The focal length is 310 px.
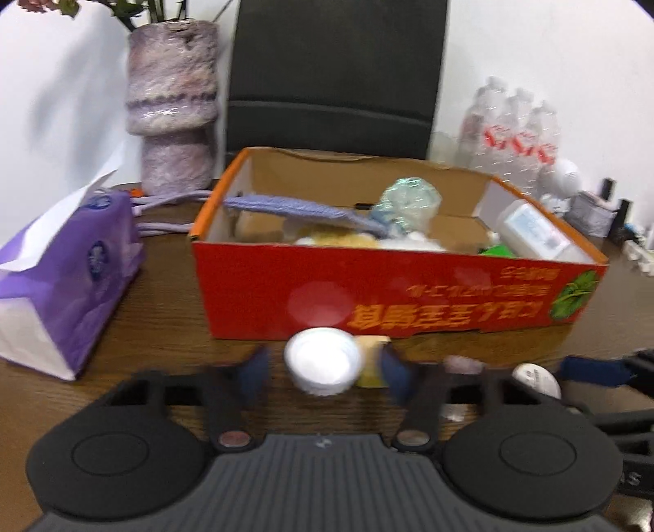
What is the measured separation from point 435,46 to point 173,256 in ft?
1.21

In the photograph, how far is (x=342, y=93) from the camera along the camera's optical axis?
12.31 inches

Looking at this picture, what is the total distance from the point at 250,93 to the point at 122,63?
28.6 cm

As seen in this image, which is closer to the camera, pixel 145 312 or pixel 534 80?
pixel 145 312

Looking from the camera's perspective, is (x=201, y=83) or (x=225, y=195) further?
(x=201, y=83)

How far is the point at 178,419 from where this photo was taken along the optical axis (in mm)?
132

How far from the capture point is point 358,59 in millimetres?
290

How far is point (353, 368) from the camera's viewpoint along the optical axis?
0.15 meters

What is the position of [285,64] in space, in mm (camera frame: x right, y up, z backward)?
(-46, 243, -290)

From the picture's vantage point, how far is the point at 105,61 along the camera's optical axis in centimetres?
31.9

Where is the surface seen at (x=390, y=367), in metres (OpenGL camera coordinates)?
(0.027, -0.037, -0.118)

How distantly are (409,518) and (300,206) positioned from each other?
0.17 meters

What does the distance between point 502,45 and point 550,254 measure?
1.400ft

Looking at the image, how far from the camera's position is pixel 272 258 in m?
0.15

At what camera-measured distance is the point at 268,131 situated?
1.084 ft

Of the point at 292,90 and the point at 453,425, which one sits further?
the point at 292,90

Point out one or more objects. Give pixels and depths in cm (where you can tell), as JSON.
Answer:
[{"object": "small white round jar", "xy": [322, 361], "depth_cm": 15.7}, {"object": "yellow block", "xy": [372, 360]}, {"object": "vase", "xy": [171, 107], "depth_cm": 29.1}, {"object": "purple tissue pack", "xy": [69, 278], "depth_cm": 12.9}, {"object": "dark chair", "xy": [335, 73], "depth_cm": 30.0}, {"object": "red cardboard box", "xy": [368, 295], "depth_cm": 16.8}]

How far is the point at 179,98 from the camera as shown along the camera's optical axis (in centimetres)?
28.9
